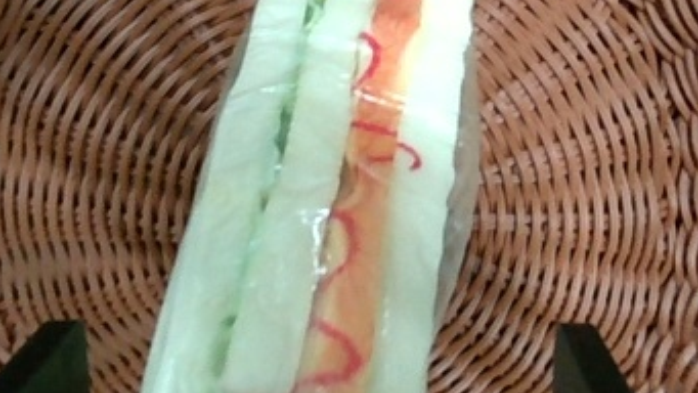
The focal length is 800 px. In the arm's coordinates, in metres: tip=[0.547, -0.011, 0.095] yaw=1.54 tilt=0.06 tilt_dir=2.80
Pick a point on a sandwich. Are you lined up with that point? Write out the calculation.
Sandwich: at (340, 193)
Going straight down, the gripper lands at: (327, 334)
Error right in the picture ≈ 0.004 m
Error up in the picture ≈ 0.031 m
Picture right, in the arm's axes = (cos(yaw), sin(yaw)) = (cos(1.54), sin(1.54)) = (0.031, 1.000)
Picture up, in the arm's axes = (-sin(yaw), cos(yaw)) = (-1.000, 0.031)
Move = error right × picture right + error up × picture up = 0.004 × (0.031, 1.000) + 0.031 × (-1.000, 0.031) = (-0.031, 0.005) m
Target = tip + move = (0.547, -0.011) + (-0.031, 0.005) = (0.516, -0.006) m
Length of the move = √((-0.031)² + 0.005²) = 0.031 m
Lined up (within 0.02 m)? 0.031 ≥ 0.02, so no
